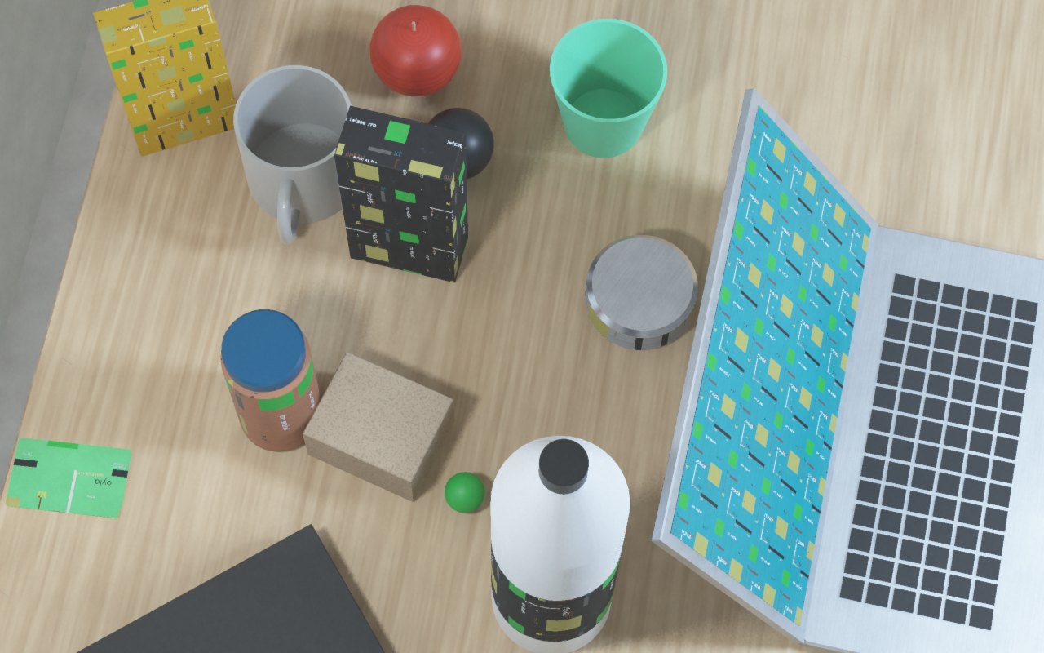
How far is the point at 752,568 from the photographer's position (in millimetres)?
1483

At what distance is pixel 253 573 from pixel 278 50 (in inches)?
17.62

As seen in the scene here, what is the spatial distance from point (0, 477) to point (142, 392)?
2.870ft

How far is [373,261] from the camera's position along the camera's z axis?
1.657m

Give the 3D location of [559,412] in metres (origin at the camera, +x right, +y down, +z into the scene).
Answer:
(0.029, 0.065, 1.617)

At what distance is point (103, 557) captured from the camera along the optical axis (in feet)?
5.154

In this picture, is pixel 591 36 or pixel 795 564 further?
pixel 591 36

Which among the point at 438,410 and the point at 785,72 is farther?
the point at 785,72

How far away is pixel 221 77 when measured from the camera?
162.4 centimetres

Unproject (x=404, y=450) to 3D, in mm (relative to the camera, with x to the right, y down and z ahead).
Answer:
(-86, 90, 1552)

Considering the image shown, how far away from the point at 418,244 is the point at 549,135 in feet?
0.554

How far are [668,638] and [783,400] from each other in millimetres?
193

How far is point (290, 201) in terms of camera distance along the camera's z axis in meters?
1.594

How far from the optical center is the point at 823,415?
1.578 metres

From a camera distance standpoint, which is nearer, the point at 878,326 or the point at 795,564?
the point at 795,564

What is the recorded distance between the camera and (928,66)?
173.2cm

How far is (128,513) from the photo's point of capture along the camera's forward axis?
5.195ft

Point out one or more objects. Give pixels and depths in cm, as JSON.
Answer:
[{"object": "cup", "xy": [607, 84], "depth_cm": 171.1}, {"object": "box", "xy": [379, 426], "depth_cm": 155.8}]
